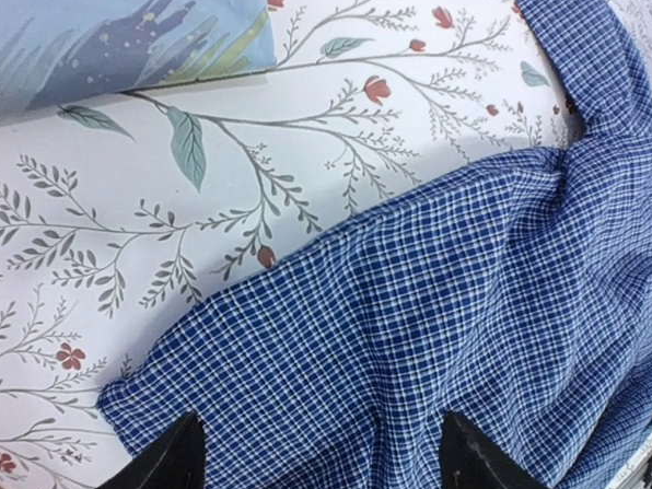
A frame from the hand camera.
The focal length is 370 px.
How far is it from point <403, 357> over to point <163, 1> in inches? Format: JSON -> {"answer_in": 7.5}
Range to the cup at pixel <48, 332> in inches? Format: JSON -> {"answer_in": null}
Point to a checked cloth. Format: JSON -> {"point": [434, 315]}
